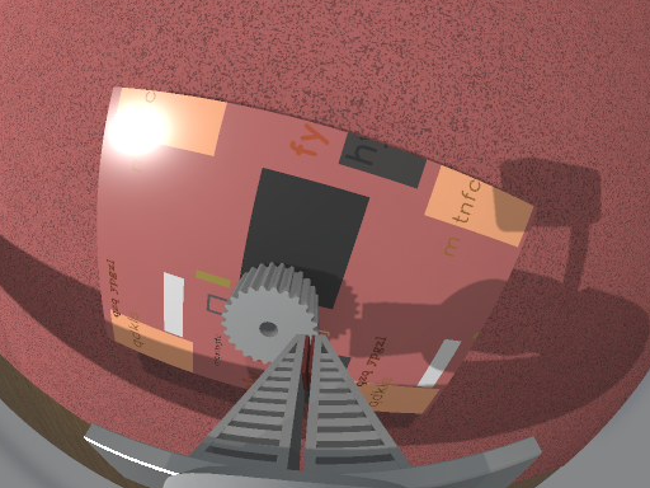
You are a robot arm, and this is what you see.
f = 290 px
Operator: For alignment with the gear seen at (271, 308), is a left correction of the hand required? Answer yes or no.
Robot: Yes.
Operator: distance gripper fingertips→pixel (20, 275) in centimetres? Leave out the unit.
Robot: 29.9
Operator: Along the gripper frame's vertical axis, how far is pixel (83, 362) from where the gripper points in centimetres? Leave out the unit. Positive means down.
Robot: 10.5
Operator: Would the hand remain short of the book seen at (306, 210) following a 2 cm forward move along its axis? Answer yes or no.
Robot: Yes.
Operator: What's the tool-frame vertical offset between the gripper's line and the gear seen at (271, 308) in centimetres? Leave out the unit. Positive means down.
Robot: -0.9
Operator: Determine the axial distance between the fingertips and pixel (554, 98). (in centimetres) Leave out the unit.
Robot: 6.9
